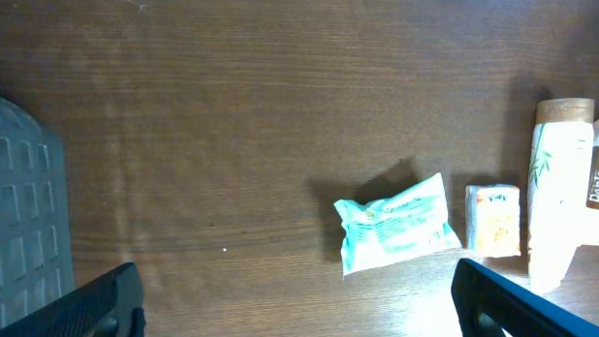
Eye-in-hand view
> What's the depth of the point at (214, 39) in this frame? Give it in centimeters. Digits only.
32.2
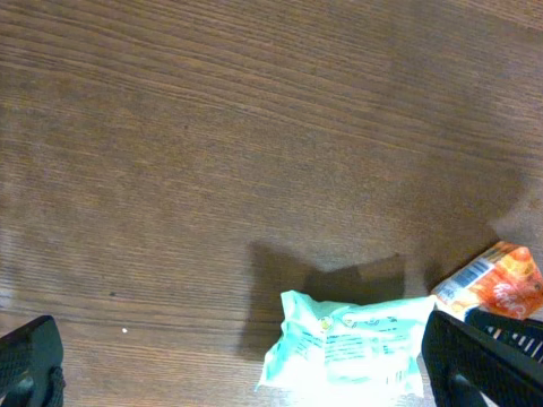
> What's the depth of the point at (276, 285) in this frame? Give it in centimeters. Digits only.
27.6
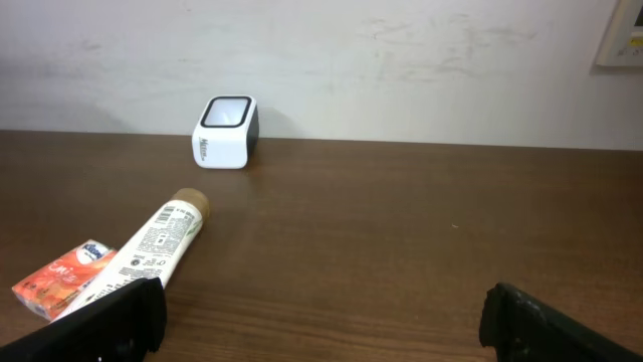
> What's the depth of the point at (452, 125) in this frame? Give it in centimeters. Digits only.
57.5
